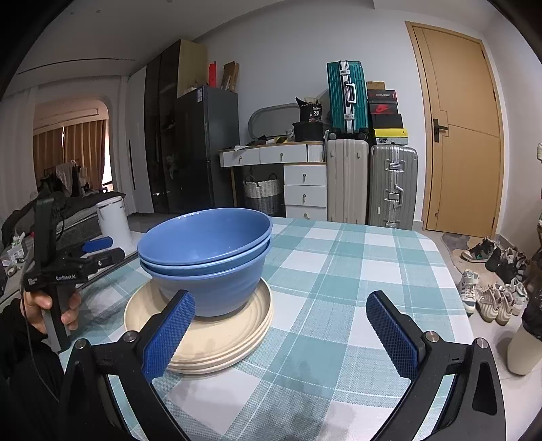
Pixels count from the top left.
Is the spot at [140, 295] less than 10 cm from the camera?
no
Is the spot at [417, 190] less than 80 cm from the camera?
no
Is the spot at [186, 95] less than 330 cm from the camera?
yes
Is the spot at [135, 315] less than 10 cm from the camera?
no
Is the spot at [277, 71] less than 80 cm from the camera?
no
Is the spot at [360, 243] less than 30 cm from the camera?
no
